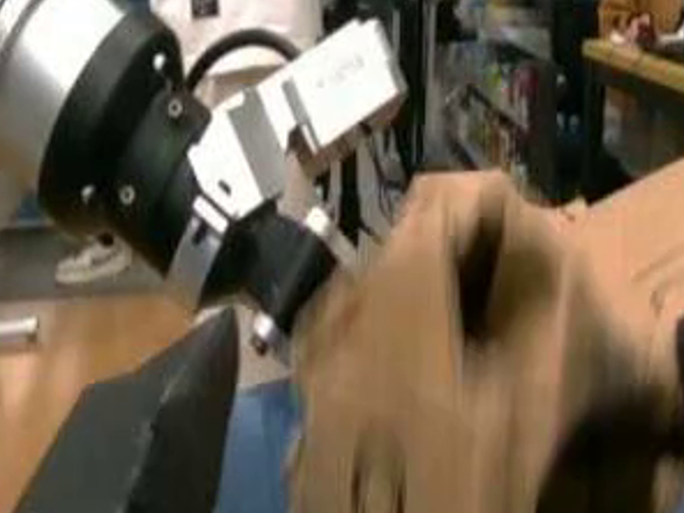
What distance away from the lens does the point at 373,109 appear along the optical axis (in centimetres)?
27.4

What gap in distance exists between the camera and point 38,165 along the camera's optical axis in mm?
274

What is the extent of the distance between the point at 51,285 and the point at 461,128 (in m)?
2.19

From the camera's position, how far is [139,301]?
287.1cm

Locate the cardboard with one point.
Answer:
[484,461]

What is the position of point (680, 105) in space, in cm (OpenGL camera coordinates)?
(78.4, 26.2, -171.1)

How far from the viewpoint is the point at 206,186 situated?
0.853 ft

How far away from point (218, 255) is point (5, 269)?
322.4 cm

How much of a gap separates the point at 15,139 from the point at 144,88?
49 mm

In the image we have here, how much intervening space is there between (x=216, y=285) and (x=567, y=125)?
2303 millimetres

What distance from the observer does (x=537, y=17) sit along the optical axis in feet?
10.54

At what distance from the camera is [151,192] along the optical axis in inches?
10.54

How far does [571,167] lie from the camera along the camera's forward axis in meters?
2.43

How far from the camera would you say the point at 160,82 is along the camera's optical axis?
275 millimetres

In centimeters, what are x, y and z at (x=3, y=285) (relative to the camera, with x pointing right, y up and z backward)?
(-132.3, -8.9, -302.2)
